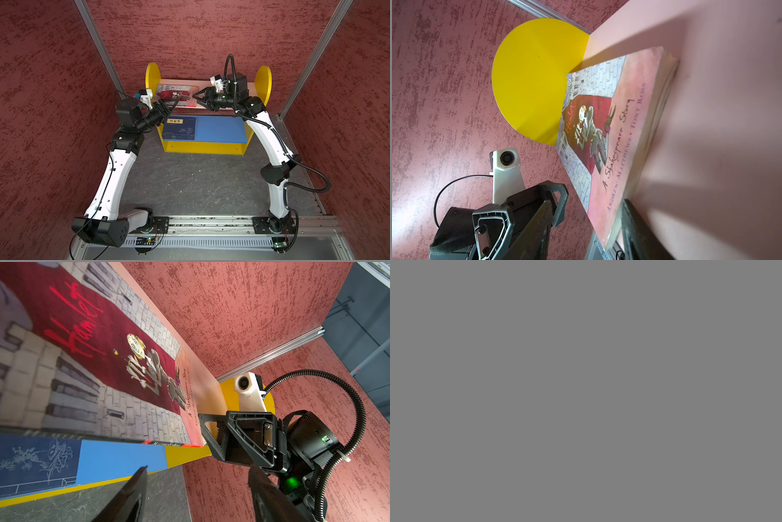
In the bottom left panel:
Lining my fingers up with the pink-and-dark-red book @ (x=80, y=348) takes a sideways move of 6.5cm to the left.
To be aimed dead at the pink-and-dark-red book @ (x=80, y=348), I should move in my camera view up.
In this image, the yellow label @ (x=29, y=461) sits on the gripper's left.
